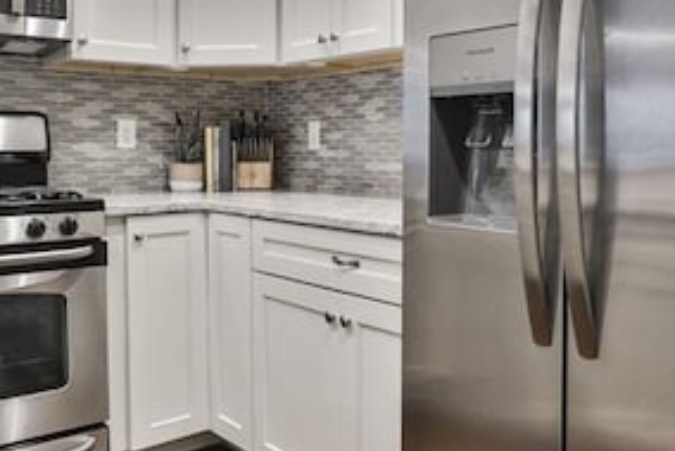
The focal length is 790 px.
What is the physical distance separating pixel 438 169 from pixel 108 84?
1969 millimetres

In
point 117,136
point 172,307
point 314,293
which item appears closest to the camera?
point 314,293

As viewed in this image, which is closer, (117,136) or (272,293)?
(272,293)

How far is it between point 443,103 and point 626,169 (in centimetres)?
45

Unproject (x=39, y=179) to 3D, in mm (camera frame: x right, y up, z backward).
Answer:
(-1068, 171, -2826)

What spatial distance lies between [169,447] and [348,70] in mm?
1497

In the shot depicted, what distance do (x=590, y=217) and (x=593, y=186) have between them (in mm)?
47

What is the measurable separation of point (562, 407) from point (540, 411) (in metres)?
0.05

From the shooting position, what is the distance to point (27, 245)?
7.62 ft

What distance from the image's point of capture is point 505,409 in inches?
54.3

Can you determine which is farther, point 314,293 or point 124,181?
point 124,181

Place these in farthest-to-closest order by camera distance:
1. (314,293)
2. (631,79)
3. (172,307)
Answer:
1. (172,307)
2. (314,293)
3. (631,79)

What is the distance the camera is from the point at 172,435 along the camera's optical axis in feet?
8.82

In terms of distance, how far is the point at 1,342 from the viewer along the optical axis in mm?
2345

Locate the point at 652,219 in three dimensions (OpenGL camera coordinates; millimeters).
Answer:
(447, 10, -1118)

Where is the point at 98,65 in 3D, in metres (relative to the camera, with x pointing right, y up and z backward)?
(-0.90, 0.61, -2.93)

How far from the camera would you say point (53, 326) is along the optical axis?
7.99 ft

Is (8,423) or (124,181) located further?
(124,181)

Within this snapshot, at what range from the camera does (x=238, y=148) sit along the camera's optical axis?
3226 mm

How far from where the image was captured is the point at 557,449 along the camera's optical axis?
1.29 meters

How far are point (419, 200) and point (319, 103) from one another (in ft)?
5.45

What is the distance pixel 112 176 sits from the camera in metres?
3.12

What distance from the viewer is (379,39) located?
242 centimetres
